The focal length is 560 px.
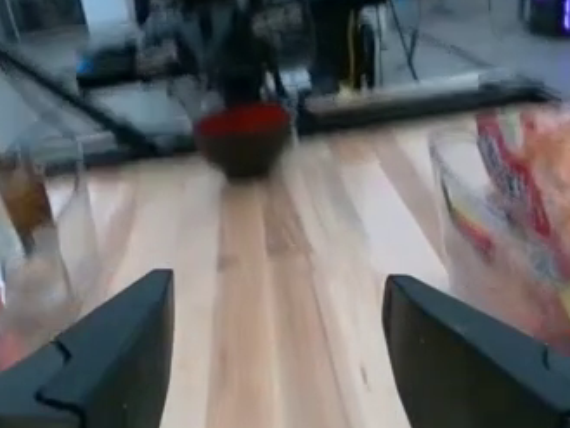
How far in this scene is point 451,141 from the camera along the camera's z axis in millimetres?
371

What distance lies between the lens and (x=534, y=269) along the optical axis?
10.88 inches

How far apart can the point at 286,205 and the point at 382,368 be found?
0.826ft

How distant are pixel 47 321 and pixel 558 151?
0.34m

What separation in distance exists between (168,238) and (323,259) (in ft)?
0.51

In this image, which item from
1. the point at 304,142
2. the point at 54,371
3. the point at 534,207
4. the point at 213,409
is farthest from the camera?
the point at 304,142

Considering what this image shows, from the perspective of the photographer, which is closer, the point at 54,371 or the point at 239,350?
the point at 54,371

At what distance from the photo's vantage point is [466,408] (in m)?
0.08

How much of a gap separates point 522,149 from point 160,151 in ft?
1.71

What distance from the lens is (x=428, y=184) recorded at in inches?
22.63

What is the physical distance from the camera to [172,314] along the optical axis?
105 mm

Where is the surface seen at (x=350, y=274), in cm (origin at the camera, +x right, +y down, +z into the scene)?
(4.9, 4.6, 44.3)

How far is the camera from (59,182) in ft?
2.35

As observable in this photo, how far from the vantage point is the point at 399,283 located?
104 mm

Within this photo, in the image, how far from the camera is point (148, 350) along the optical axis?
0.273 ft

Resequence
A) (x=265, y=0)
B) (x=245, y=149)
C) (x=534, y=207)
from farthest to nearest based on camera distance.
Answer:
(x=245, y=149)
(x=265, y=0)
(x=534, y=207)

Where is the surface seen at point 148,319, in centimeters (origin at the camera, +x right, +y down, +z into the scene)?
(-2.0, 1.6, 8.2)

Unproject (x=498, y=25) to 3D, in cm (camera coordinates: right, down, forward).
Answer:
(192.7, -172.9, 532.0)

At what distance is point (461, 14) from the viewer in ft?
18.31

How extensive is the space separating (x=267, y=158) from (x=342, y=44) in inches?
36.77

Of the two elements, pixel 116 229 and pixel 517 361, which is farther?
pixel 116 229

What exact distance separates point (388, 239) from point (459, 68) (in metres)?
4.13

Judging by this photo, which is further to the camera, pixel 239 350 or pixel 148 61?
pixel 148 61
